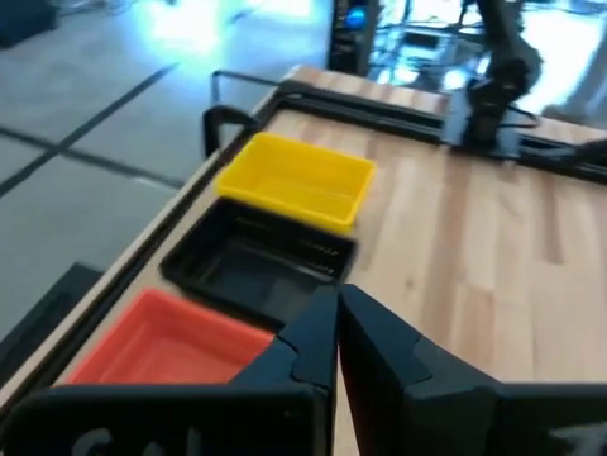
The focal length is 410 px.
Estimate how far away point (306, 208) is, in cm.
51.1
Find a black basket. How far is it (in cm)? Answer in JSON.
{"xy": [252, 260], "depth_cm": 44.3}
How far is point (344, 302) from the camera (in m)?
0.094
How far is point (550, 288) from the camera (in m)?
0.516
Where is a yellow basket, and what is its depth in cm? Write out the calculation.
Location: (291, 177)
Opposite edges: (235, 158), (361, 199)
Apparent span = sqrt((361 - 235)**2 + (199 - 158)**2) = 133 px
Physical span ~ 16.2 cm
Distance from the camera = focal length * physical span / apparent span = 410 * 16.2 / 133 = 49.9 cm
